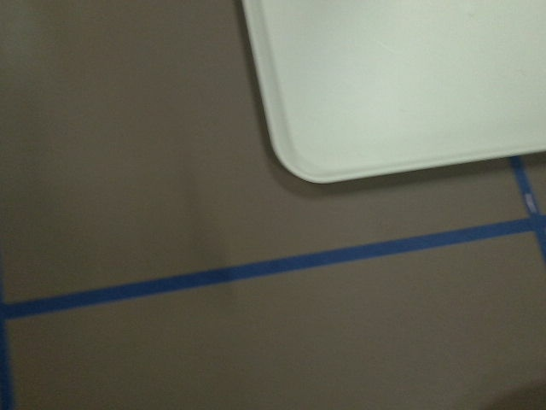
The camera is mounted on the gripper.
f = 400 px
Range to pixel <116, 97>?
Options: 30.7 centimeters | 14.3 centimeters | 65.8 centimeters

30.7 centimeters

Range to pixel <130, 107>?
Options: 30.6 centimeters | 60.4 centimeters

30.6 centimeters

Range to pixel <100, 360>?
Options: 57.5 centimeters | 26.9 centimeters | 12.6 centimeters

26.9 centimeters

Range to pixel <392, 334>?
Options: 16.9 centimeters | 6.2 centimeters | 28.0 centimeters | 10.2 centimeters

28.0 centimeters

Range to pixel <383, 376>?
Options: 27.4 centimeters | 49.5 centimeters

27.4 centimeters

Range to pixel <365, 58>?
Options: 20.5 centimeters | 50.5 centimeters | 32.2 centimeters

32.2 centimeters

